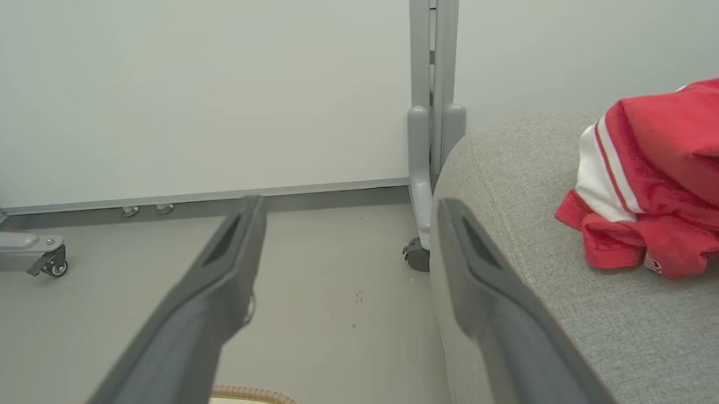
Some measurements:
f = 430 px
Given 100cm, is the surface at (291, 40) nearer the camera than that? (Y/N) Y
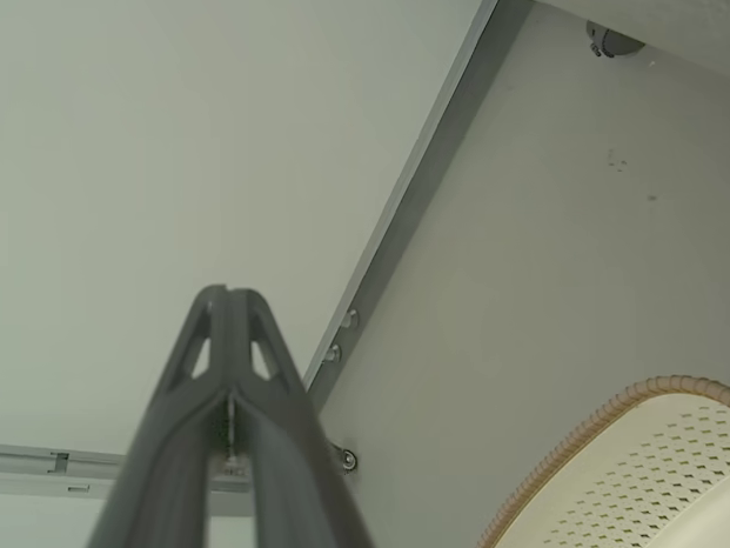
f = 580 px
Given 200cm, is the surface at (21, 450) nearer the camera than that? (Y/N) Y
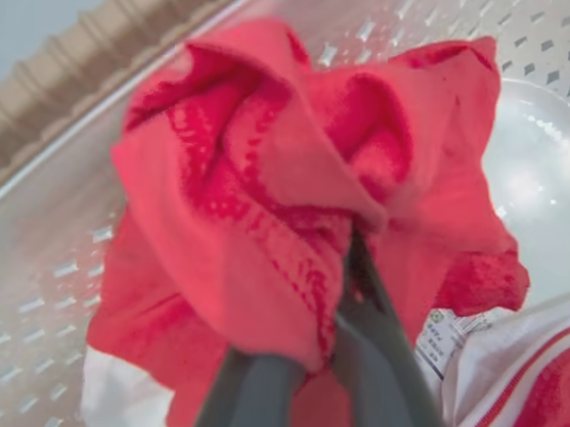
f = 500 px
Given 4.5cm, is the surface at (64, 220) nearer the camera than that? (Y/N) N
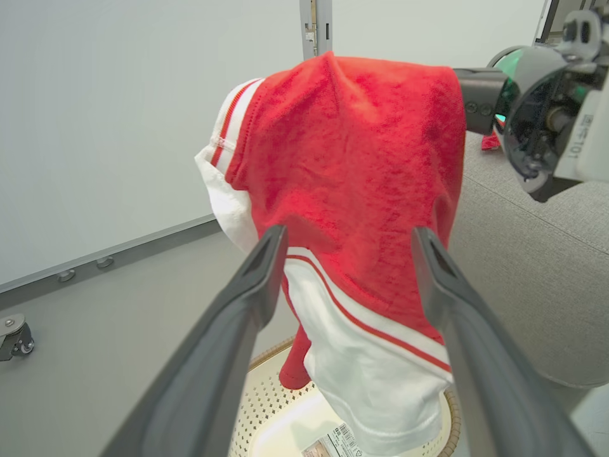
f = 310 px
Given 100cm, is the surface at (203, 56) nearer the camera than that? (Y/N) Y
